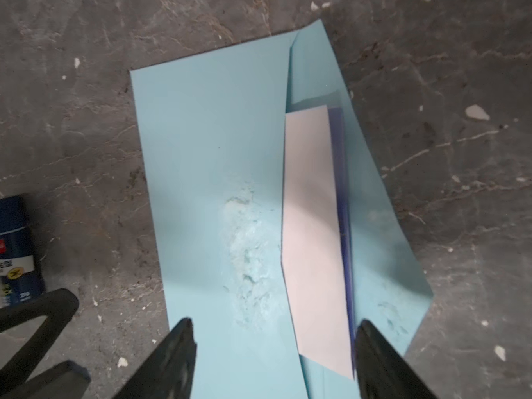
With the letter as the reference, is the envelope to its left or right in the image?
left

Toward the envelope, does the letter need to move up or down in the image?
up

